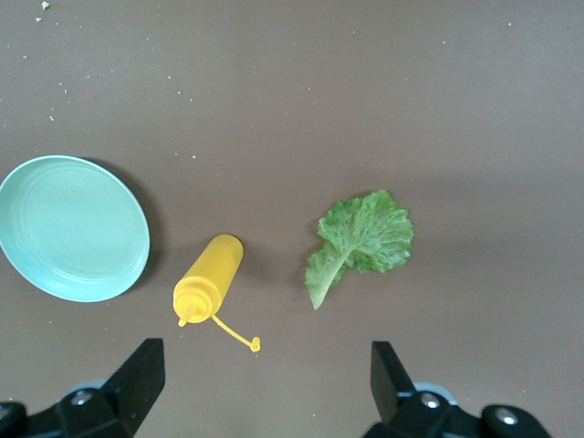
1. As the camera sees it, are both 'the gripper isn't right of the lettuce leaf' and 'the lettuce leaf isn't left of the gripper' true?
yes
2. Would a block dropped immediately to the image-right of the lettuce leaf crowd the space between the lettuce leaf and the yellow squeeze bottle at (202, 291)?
no
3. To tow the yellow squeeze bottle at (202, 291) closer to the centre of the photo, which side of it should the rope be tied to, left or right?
right
